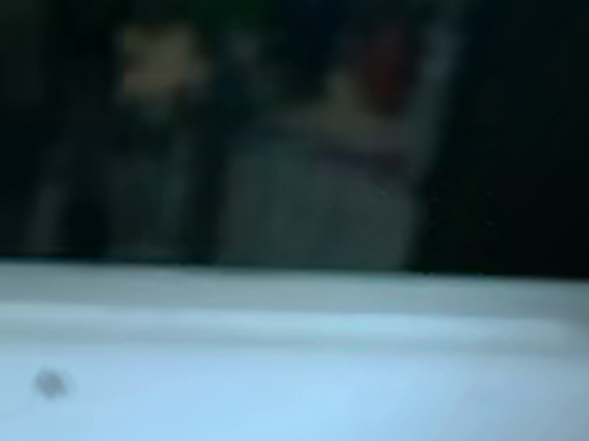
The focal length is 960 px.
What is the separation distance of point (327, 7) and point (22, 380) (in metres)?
0.298

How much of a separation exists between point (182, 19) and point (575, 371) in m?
0.351

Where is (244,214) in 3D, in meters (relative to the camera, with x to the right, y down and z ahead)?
(-0.034, -0.003, 0.628)

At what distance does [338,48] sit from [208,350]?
0.204 metres

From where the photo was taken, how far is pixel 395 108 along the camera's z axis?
0.623 metres

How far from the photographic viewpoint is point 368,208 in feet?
2.105

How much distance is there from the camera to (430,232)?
0.655m

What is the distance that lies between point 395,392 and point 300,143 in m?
0.179

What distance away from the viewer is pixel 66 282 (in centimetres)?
60.5

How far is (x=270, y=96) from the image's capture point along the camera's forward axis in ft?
1.990

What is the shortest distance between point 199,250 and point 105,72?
0.426 feet

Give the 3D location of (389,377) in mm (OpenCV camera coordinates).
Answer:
(61, 105, 653)

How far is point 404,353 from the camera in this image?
2.135 feet

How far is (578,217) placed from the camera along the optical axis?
0.671 metres

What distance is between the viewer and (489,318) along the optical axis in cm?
65.7

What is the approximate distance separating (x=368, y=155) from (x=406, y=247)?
2.74 inches

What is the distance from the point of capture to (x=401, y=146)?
0.632 metres

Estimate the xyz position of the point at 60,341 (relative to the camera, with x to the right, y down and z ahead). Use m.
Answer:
(-0.149, 0.077, 0.599)
